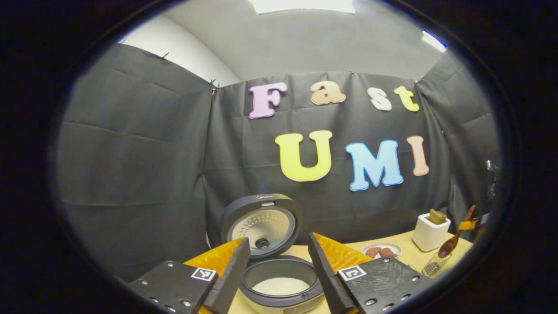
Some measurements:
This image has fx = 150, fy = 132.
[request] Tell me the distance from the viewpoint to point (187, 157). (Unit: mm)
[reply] Roughly 881 mm.
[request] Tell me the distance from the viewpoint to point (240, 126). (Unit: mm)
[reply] Roughly 1054 mm.
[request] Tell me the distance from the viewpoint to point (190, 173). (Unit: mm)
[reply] Roughly 869 mm.
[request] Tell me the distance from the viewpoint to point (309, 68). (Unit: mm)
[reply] Roughly 2600 mm.
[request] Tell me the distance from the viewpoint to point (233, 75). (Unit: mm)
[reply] Roughly 2995 mm.
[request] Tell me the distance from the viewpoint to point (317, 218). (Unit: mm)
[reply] Roughly 771 mm.
